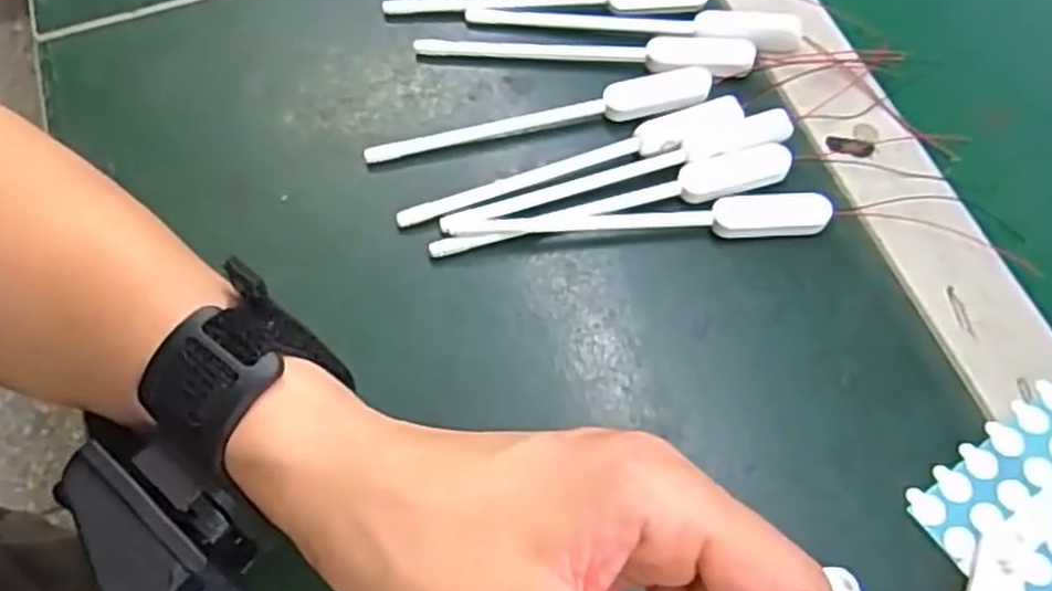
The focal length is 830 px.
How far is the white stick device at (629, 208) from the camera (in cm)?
32.4
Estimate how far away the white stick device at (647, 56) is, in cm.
35.5
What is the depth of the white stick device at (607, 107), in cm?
34.3
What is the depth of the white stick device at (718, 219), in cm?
32.1
